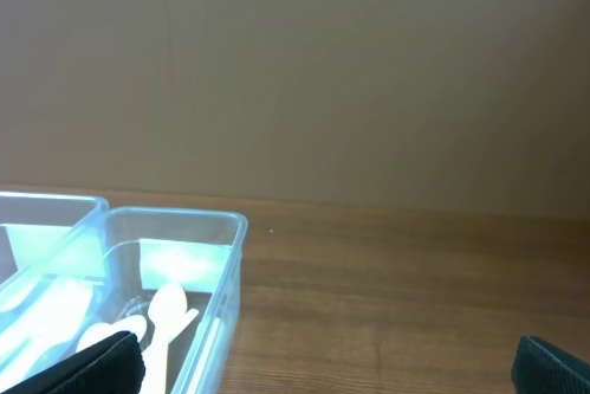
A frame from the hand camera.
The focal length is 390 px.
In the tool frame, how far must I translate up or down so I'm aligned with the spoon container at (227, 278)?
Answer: Down 86 mm.
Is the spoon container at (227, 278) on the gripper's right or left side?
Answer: Left.
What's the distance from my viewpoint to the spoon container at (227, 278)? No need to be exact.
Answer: ~273 mm.
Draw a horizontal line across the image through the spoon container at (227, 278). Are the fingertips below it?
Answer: Yes.
